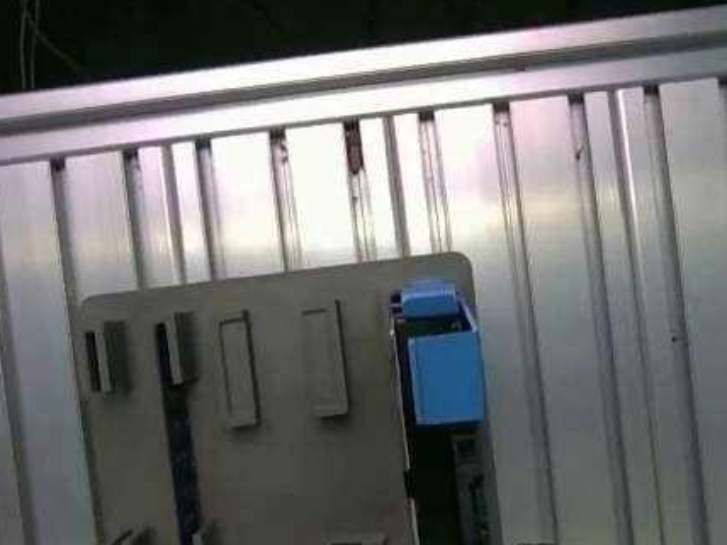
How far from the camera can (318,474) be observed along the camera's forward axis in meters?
0.35

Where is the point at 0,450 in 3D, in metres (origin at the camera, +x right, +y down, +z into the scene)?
(-0.197, 0.097, 0.369)

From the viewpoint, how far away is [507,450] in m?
0.35

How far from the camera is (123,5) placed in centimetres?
123.6

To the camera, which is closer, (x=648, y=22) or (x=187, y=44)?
(x=648, y=22)

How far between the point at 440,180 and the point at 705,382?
177 millimetres

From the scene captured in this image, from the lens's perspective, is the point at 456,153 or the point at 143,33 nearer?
the point at 456,153

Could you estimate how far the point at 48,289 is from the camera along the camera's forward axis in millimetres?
371

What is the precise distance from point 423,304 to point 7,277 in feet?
0.91

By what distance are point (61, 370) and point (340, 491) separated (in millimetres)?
164

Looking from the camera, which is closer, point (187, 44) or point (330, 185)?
point (330, 185)

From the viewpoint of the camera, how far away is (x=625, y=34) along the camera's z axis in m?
0.35

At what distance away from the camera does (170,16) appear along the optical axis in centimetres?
122.7

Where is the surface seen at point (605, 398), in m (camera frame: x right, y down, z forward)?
(0.129, 0.067, 0.350)

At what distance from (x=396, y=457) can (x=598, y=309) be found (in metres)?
0.13

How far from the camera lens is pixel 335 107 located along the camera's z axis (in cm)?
36.5

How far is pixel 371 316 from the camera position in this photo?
348mm

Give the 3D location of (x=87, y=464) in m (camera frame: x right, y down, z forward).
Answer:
(-0.149, 0.104, 0.364)

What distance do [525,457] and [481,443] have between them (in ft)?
0.54

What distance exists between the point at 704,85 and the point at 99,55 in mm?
1132

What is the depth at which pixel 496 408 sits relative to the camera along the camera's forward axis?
0.35m
